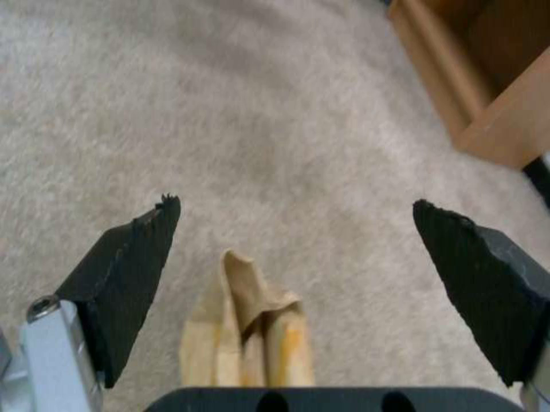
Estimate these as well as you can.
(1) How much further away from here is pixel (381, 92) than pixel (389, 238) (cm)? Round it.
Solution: about 20 centimetres
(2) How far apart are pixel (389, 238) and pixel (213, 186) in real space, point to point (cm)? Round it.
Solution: about 24 centimetres
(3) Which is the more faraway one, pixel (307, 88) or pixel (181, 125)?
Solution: pixel (307, 88)
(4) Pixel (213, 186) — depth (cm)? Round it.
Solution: about 29 centimetres
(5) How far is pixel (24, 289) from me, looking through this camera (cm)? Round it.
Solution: about 19 centimetres
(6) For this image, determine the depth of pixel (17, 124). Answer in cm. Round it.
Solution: about 23 centimetres
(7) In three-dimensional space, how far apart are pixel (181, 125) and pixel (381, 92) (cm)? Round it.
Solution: about 44 centimetres
